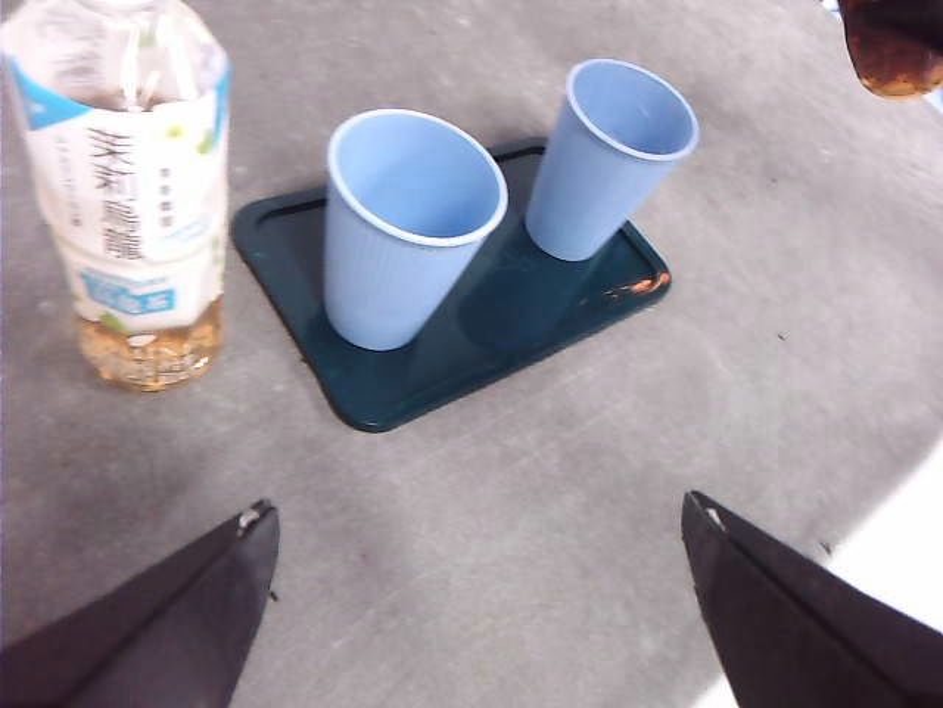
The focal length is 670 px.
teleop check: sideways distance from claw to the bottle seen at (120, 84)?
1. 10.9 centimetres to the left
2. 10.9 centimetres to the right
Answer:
1. 10.9 centimetres to the left
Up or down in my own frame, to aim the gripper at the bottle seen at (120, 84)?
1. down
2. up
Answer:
2. up
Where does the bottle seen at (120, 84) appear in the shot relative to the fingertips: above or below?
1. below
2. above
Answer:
2. above
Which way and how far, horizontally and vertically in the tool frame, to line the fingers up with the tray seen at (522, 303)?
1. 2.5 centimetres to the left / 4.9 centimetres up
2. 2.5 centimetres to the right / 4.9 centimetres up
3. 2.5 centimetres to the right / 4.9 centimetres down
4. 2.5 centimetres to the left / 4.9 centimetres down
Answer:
3. 2.5 centimetres to the right / 4.9 centimetres down
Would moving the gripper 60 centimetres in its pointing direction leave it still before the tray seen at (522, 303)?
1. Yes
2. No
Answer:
2. No
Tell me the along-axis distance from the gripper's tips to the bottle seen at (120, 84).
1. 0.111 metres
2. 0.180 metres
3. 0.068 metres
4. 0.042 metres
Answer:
1. 0.111 metres
